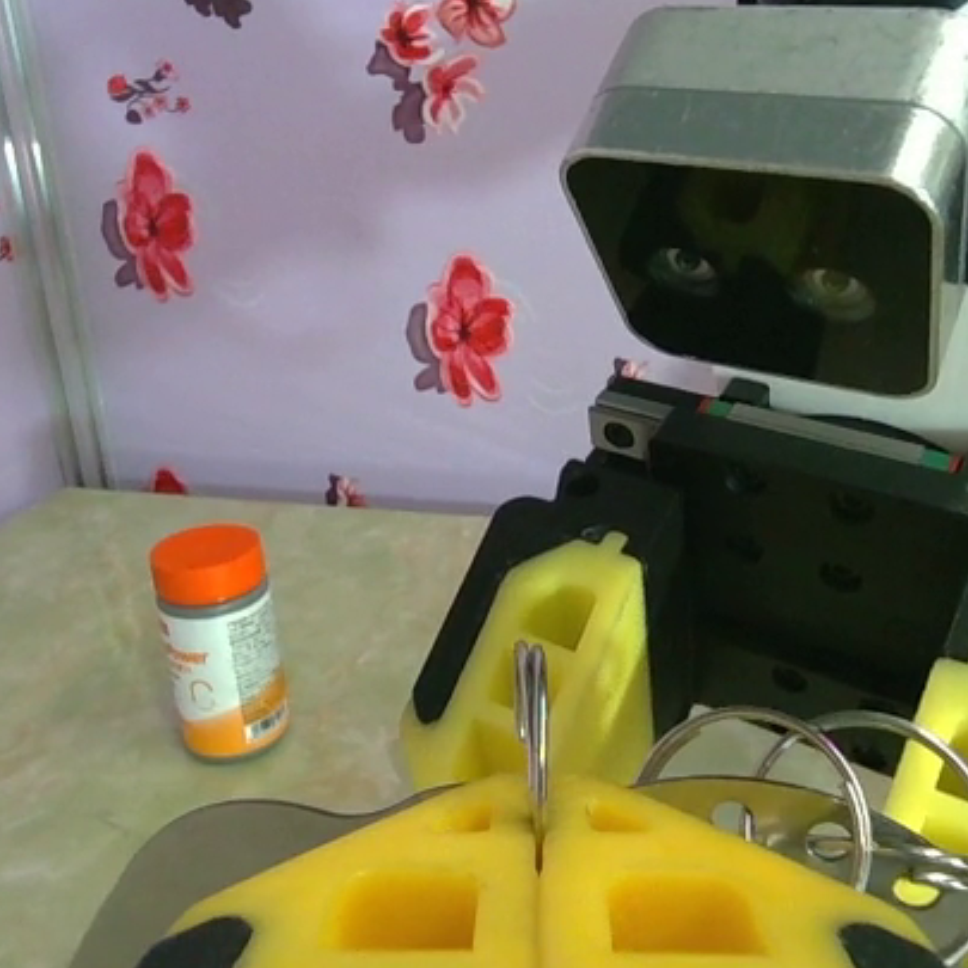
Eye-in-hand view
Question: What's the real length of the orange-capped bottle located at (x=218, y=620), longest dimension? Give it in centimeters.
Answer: approximately 11.5 centimeters

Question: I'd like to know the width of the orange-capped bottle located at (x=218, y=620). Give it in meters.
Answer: approximately 0.049 meters

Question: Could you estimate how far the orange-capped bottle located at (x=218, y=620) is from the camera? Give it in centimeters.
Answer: approximately 43.6 centimeters

